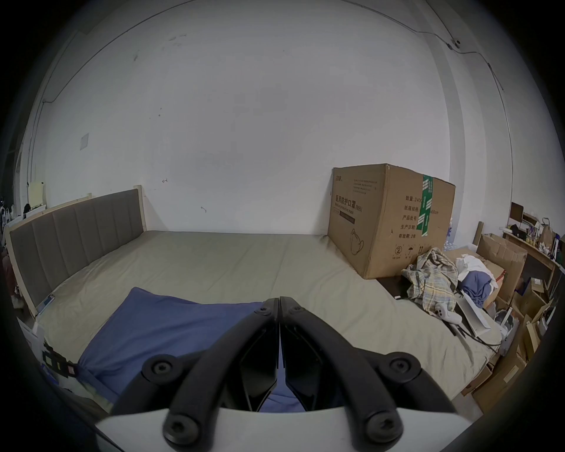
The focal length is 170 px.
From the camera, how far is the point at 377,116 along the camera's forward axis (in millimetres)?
969

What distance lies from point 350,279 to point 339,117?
105.6 cm

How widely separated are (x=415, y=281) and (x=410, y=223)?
0.851 ft

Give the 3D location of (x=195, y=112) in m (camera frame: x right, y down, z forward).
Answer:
(-0.628, -0.824, 0.924)

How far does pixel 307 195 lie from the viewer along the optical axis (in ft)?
3.76

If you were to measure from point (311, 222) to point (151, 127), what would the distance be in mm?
1504

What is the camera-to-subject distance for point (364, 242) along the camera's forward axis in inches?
27.69

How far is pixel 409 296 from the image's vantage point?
495 millimetres

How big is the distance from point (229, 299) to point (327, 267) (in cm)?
47.2

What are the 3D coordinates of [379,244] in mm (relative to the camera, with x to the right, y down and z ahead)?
(405, 74, 622)

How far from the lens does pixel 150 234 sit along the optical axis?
104.0cm

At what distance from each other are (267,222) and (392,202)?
0.83m

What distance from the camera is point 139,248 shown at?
2.602 ft

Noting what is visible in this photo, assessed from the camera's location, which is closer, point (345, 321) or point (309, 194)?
point (345, 321)

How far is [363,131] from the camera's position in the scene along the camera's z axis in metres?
1.01

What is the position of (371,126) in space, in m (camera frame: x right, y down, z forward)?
(0.664, -0.745, 0.998)

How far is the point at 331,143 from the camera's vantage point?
3.414 ft

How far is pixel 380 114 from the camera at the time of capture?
96.1cm

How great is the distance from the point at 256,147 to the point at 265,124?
0.577 ft

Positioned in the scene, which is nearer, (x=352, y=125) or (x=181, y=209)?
(x=352, y=125)

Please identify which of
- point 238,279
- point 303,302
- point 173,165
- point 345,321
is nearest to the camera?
point 345,321

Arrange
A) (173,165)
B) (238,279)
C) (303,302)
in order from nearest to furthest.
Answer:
(303,302) → (238,279) → (173,165)
